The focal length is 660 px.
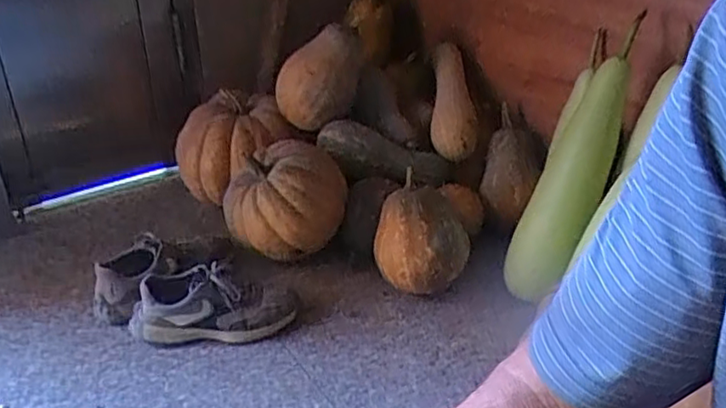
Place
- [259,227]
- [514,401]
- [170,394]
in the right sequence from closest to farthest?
[514,401], [170,394], [259,227]

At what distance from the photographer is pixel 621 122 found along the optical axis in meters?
0.98

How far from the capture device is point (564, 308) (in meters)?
0.34

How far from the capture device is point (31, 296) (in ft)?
3.79

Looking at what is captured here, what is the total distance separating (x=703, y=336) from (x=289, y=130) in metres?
1.05

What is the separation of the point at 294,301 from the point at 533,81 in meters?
0.59

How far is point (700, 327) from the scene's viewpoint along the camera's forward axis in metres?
0.28

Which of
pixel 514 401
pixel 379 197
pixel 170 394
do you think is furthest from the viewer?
pixel 379 197

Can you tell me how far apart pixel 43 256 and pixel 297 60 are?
2.007 ft

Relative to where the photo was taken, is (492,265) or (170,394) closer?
(170,394)

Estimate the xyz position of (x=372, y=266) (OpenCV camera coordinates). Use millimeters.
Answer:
(17, 111, 1162)

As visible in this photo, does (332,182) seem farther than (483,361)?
Yes

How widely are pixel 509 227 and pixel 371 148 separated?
291mm

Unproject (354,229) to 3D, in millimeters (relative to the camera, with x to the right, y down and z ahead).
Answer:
(-15, 47, 1202)

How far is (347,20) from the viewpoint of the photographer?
119.5 cm

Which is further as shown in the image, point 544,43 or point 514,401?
point 544,43

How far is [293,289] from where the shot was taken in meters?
1.10

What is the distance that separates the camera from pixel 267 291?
3.500ft

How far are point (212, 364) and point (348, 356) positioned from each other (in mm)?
211

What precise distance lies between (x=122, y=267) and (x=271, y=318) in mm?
260

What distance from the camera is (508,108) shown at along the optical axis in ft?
4.16

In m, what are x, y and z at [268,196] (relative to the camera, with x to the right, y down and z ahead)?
(-0.160, -0.012, 1.106)

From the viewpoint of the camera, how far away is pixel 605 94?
38.32 inches
